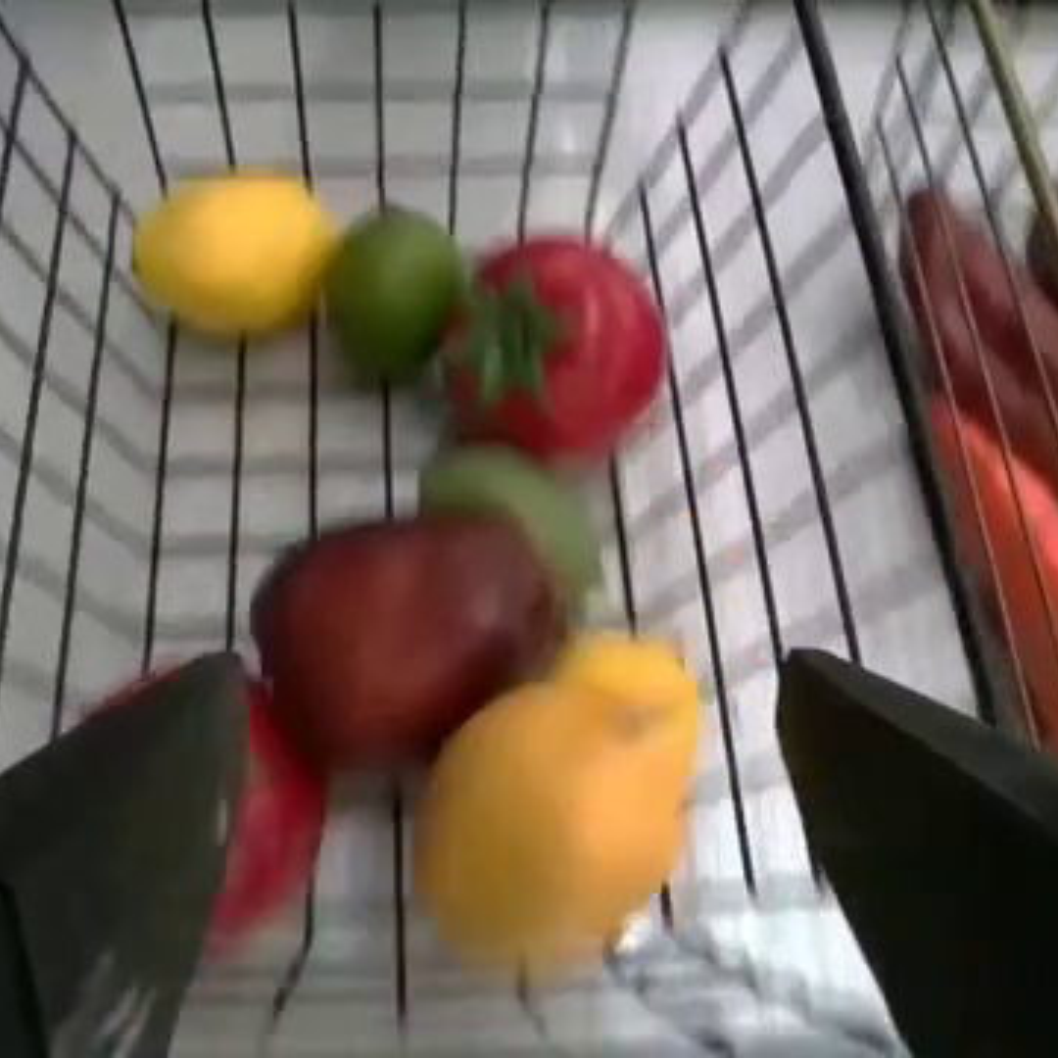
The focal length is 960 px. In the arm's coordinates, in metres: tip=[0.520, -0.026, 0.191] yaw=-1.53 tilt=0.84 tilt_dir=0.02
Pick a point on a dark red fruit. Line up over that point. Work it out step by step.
Dark red fruit: at (401, 630)
Where the gripper would land: (452, 855)
Gap right in the image: about -0.012 m
Gap up in the image: about 0.049 m
Image right, in the arm's axes = (cos(yaw), sin(yaw)) = (cos(-1.53), sin(-1.53)) = (0.041, -0.999)
Image up, in the arm's axes = (-sin(yaw), cos(yaw)) = (0.999, 0.041)
Move = gap right * image right + gap up * image up = -0.012 * (0.041, -0.999) + 0.049 * (0.999, 0.041) = (0.048, 0.014) m
Target = tip + move = (0.520, -0.026) + (0.048, 0.014) = (0.568, -0.012) m
Length of the move = sqrt(0.048^2 + 0.014^2) = 0.050 m
Lined up before the move (within 0.02 m)? 0.050 >= 0.02, so no
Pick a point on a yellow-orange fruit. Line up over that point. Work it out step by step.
Yellow-orange fruit: at (553, 794)
Where the gripper would land: (452, 855)
Gap right in the image: about 0.020 m
Gap up in the image: about 0.010 m
Image right, in the arm's axes = (cos(yaw), sin(yaw)) = (cos(-1.53), sin(-1.53)) = (0.041, -0.999)
Image up, in the arm's axes = (-sin(yaw), cos(yaw)) = (0.999, 0.041)
Move = gap right * image right + gap up * image up = 0.020 * (0.041, -0.999) + 0.010 * (0.999, 0.041) = (0.011, -0.020) m
Target = tip + move = (0.520, -0.026) + (0.011, -0.020) = (0.531, -0.046) m
Length of the move = sqrt(0.011^2 + (-0.020)^2) = 0.023 m
Lined up before the move (within 0.02 m)? 0.023 >= 0.02, so no
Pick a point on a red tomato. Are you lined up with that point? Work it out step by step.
Red tomato: at (553, 342)
Where the gripper would land: (452, 855)
Gap right in the image: about 0.030 m
Gap up in the image: about 0.140 m
Image right, in the arm's axes = (cos(yaw), sin(yaw)) = (cos(-1.53), sin(-1.53)) = (0.041, -0.999)
Image up, in the arm's axes = (-sin(yaw), cos(yaw)) = (0.999, 0.041)
Move = gap right * image right + gap up * image up = 0.030 * (0.041, -0.999) + 0.140 * (0.999, 0.041) = (0.141, -0.024) m
Target = tip + move = (0.520, -0.026) + (0.141, -0.024) = (0.661, -0.050) m
Length of the move = sqrt(0.141^2 + (-0.024)^2) = 0.143 m
Lined up (within 0.02 m)? 0.143 >= 0.02, so no
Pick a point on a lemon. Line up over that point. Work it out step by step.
Lemon: at (233, 248)
Where the gripper would land: (452, 855)
Gap right in the image: about -0.067 m
Gap up in the image: about 0.186 m
Image right, in the arm's axes = (cos(yaw), sin(yaw)) = (cos(-1.53), sin(-1.53)) = (0.041, -0.999)
Image up, in the arm's axes = (-sin(yaw), cos(yaw)) = (0.999, 0.041)
Move = gap right * image right + gap up * image up = -0.067 * (0.041, -0.999) + 0.186 * (0.999, 0.041) = (0.183, 0.075) m
Target = tip + move = (0.520, -0.026) + (0.183, 0.075) = (0.703, 0.049) m
Length of the move = sqrt(0.183^2 + 0.075^2) = 0.198 m
Lined up before the move (within 0.02 m)? 0.198 >= 0.02, so no
